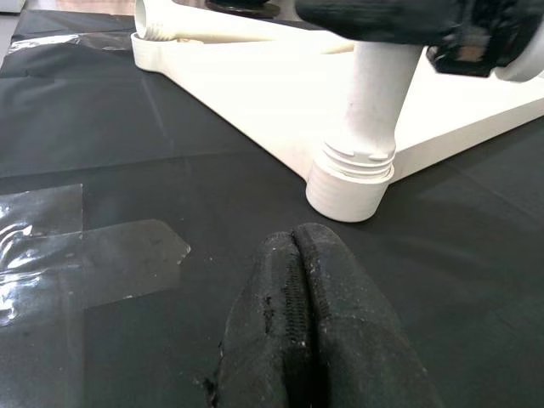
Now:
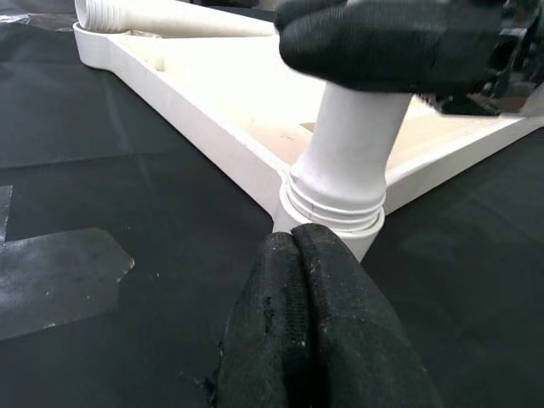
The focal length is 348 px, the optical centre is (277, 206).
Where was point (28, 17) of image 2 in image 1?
[78, 37]
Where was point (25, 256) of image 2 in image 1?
[100, 242]
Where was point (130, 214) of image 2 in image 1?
[182, 207]
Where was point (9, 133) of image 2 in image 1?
[74, 140]
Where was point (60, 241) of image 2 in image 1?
[127, 230]
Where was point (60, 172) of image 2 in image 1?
[120, 172]
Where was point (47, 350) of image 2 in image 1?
[127, 316]
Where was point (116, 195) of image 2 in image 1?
[169, 191]
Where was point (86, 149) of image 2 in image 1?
[139, 152]
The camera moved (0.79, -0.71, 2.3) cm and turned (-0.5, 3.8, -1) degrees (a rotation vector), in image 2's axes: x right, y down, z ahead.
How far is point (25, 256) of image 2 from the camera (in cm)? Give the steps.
In image 1: (100, 242)
Lens distortion: small
With the camera's turn undone = (100, 242) rotated by (0.5, -3.8, 1) degrees = (69, 237)
Parallax in x = 69 - 25 = 44 px
Pixels from centre = 69 - 277 = -208 px
Depth = (focal length * move right - pixels from centre * move ahead) / parallax = (348 * 0.79 - (-208) * 2.3) / 44 = (274.92 - (-478.4)) / 44 = 753.32 / 44 = 17.1 cm
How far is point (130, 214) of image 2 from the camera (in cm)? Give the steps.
In image 1: (182, 207)
Lens distortion: small
With the camera's turn undone = (182, 207) rotated by (0.5, -3.8, 1) degrees = (157, 202)
Parallax in x = 157 - 130 = 27 px
Pixels from centre = 157 - 277 = -120 px
Depth = (focal length * move right - pixels from centre * move ahead) / parallax = (348 * 0.79 - (-120) * 2.3) / 27 = (274.92 - (-276)) / 27 = 550.92 / 27 = 20.4 cm
